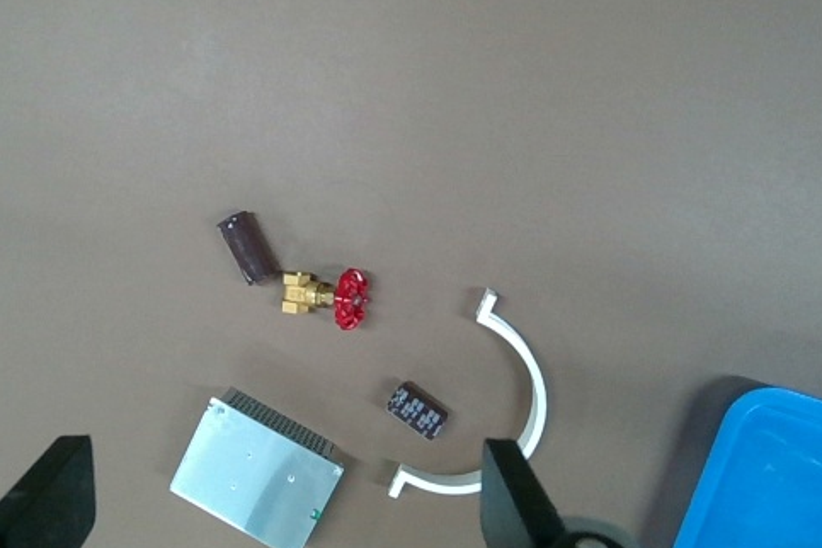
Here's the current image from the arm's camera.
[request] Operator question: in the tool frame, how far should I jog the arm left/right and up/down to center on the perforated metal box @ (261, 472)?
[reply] 1.9 in to the left, 7.4 in down
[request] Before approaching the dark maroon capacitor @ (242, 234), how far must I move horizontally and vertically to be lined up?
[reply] 2.6 in to the left, 0.7 in up
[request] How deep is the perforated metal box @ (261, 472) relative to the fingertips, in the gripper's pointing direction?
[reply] 15.4 in
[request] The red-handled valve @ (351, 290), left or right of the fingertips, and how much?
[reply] 1.1 in to the right
